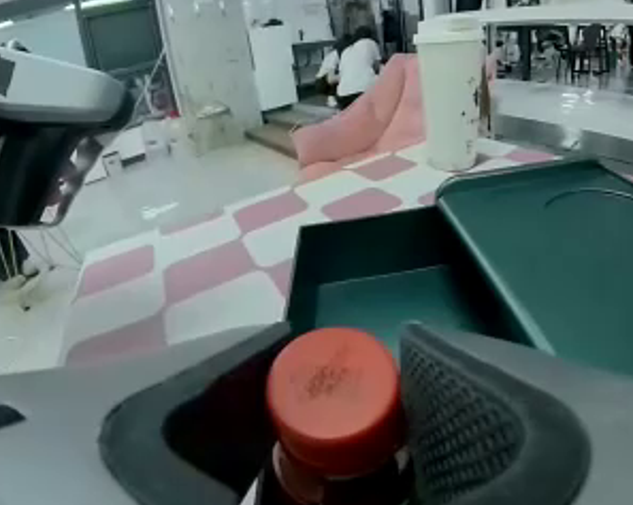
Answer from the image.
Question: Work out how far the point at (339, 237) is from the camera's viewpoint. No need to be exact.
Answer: about 9 inches

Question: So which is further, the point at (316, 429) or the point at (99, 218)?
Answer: the point at (99, 218)

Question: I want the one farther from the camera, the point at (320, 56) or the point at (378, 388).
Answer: the point at (320, 56)

